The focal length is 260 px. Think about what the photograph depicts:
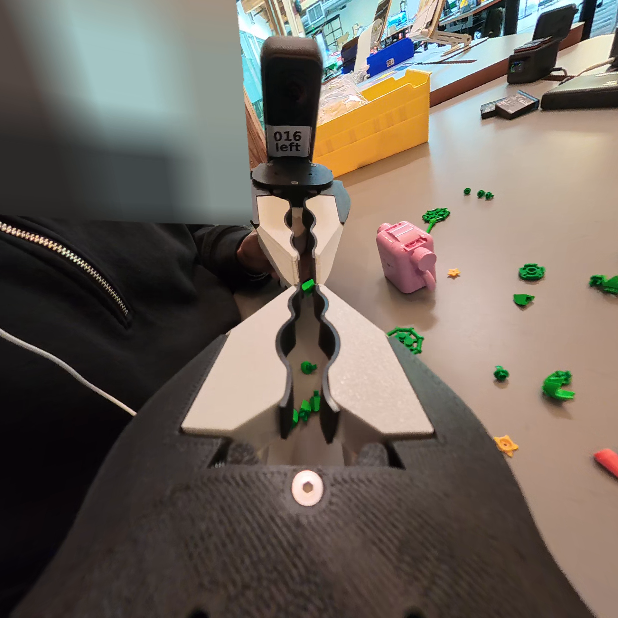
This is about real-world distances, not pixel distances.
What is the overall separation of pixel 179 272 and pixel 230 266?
0.221ft

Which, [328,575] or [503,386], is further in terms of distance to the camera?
[503,386]

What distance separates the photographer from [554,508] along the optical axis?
11.6cm

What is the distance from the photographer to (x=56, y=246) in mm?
178

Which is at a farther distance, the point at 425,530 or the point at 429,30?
the point at 429,30

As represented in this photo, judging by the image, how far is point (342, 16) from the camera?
468.6 cm

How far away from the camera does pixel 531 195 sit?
0.27m

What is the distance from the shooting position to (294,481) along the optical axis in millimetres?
51

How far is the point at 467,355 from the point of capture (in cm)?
18.0

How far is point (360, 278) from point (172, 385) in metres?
0.24

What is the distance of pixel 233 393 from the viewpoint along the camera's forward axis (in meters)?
0.07

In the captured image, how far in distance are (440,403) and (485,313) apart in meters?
0.16

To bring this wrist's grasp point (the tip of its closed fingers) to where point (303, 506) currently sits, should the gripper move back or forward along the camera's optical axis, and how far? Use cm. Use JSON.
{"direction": "back", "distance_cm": 10.5}

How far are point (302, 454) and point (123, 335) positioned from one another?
166 millimetres

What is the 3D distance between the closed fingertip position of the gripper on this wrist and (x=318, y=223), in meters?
0.06

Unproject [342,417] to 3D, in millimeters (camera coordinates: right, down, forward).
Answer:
(9, 29, 69)

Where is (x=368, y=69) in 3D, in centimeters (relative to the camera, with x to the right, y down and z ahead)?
(37.5, -150.3, 162.7)

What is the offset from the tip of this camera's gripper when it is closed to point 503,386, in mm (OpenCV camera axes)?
(119, 61, 6)

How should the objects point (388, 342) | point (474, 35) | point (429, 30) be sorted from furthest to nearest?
1. point (474, 35)
2. point (429, 30)
3. point (388, 342)

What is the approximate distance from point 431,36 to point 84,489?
139.7 cm

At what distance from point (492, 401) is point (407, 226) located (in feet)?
0.49

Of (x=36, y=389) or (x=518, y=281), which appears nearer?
(x=36, y=389)

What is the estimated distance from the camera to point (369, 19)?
4483mm

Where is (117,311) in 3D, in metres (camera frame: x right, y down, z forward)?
(-0.153, 0.002, 0.207)

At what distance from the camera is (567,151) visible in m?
0.30

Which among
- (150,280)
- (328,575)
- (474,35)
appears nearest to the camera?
(328,575)

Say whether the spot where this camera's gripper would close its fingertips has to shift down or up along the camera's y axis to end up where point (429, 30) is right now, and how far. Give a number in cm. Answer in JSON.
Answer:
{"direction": "up", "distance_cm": 94.8}
